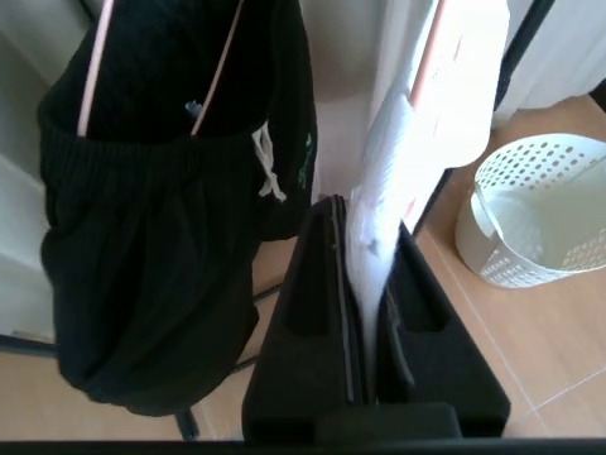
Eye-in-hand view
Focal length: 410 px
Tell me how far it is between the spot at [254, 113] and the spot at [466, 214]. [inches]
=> 35.6 in.
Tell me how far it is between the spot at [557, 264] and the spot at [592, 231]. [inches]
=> 5.2 in.
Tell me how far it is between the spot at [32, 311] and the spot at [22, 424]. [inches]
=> 14.4 in.
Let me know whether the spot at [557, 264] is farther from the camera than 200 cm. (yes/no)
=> No.
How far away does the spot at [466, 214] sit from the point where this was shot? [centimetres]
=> 109.9 cm.
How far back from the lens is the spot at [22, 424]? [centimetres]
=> 117.3 cm.
